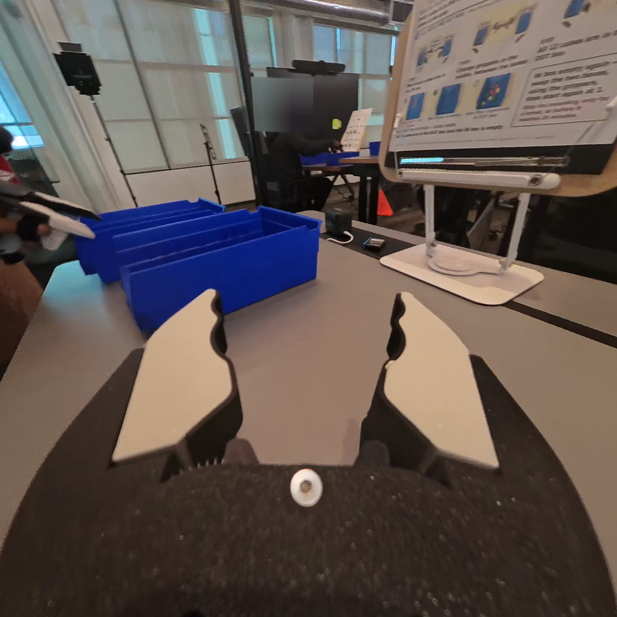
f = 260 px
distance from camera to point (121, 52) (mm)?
Point (121, 52) sits about 3611 mm away.
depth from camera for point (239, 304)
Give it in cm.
Its depth is about 39.4 cm.
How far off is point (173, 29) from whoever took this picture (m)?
Its depth is about 3.783 m.
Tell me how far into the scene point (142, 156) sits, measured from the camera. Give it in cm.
I'd estimate 418.2 cm.
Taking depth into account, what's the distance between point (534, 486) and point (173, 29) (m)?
About 5.911 m, straight-line.
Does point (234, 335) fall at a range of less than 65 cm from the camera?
yes
